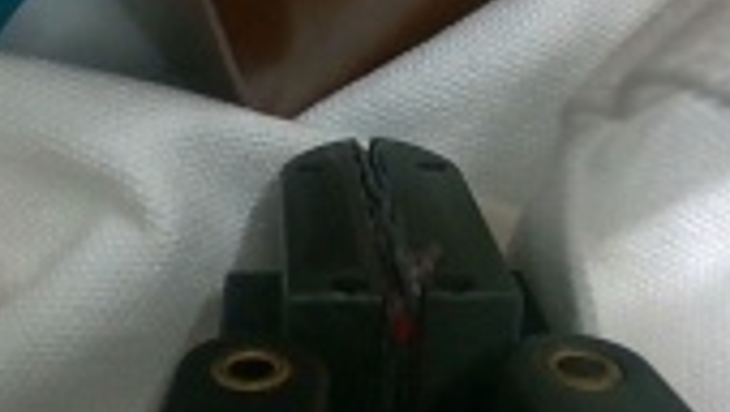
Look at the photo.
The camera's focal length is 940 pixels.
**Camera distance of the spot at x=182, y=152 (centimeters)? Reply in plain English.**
The spot at x=182, y=152 lies at roughly 9.5 centimeters from the camera.

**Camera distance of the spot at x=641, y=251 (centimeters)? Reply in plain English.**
The spot at x=641, y=251 lies at roughly 9.0 centimeters from the camera.

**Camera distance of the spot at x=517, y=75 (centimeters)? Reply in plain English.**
The spot at x=517, y=75 lies at roughly 9.8 centimeters from the camera.

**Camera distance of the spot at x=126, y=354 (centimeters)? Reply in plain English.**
The spot at x=126, y=354 lies at roughly 9.8 centimeters from the camera.

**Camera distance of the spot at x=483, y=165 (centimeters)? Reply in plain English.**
The spot at x=483, y=165 lies at roughly 10.1 centimeters from the camera.

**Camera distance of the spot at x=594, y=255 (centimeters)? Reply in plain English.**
The spot at x=594, y=255 lies at roughly 8.9 centimeters from the camera.

